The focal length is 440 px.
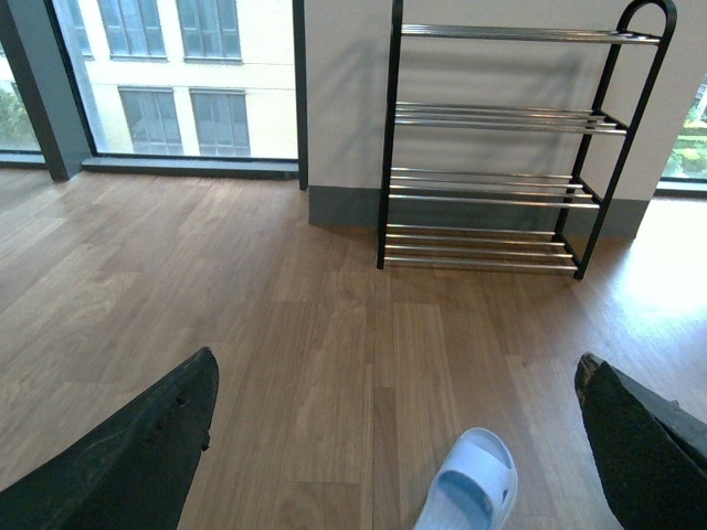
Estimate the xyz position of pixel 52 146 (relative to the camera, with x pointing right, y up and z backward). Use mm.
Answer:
(-1053, 434, -1528)

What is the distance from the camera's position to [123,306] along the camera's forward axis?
0.945m

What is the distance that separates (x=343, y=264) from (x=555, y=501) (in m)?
0.659

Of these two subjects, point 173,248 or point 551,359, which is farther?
point 173,248

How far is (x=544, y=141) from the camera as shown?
1066 mm

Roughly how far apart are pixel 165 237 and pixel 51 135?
0.710 m

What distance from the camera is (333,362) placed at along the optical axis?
0.797m

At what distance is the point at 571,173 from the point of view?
3.611 feet

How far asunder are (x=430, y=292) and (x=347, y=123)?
45.1cm

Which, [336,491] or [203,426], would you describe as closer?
[203,426]

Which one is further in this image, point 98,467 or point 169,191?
point 169,191

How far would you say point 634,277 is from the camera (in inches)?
39.78

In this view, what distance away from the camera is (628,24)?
84.9 cm

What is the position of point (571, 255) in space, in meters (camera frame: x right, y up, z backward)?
(0.533, 0.035, -1.071)

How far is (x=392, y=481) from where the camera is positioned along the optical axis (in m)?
0.610

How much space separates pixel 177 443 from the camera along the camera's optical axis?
0.081 metres

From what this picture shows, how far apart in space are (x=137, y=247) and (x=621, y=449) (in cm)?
125.4

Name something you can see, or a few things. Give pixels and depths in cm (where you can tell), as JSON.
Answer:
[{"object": "slide", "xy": [470, 490], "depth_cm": 55.7}, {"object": "shoe rack", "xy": [492, 116]}]
